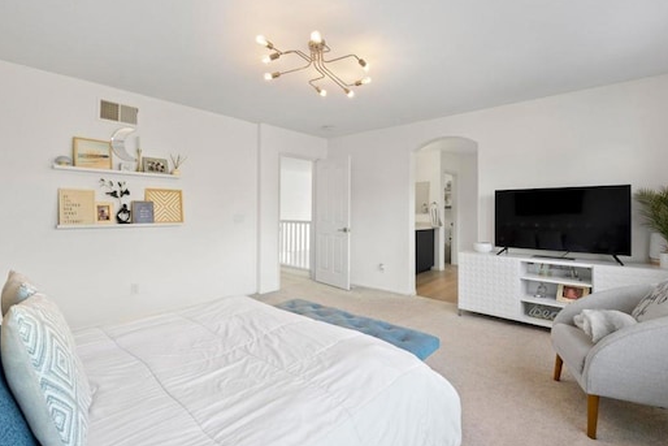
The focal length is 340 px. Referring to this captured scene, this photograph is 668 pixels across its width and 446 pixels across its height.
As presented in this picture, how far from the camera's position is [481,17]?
209 cm

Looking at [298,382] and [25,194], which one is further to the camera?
[25,194]

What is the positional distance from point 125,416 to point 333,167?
4.45 m

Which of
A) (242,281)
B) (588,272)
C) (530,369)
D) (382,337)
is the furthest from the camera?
(242,281)

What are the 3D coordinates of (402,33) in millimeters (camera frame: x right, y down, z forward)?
(465, -1302, 2270)

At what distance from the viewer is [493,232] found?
406cm

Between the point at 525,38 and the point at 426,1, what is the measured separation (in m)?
0.91

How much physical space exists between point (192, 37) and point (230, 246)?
105 inches

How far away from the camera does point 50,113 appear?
9.62 ft

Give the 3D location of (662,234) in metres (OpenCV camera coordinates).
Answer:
(2.77, 0.09, 2.93)

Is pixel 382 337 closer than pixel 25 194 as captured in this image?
Yes

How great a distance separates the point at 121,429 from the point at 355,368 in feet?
2.52

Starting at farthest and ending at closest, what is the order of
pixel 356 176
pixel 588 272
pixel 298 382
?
1. pixel 356 176
2. pixel 588 272
3. pixel 298 382

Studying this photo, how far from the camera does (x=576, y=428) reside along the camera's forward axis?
1.98m

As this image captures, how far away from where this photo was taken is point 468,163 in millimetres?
7173

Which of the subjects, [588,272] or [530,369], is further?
[588,272]

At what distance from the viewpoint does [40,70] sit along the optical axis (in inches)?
113

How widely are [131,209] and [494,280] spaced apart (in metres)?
3.90

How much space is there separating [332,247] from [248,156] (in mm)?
1878

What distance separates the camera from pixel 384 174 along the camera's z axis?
16.5 feet

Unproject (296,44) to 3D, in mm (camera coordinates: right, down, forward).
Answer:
(-270, -1292, 2391)

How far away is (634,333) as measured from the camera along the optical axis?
1.77 metres

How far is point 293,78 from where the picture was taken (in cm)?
305
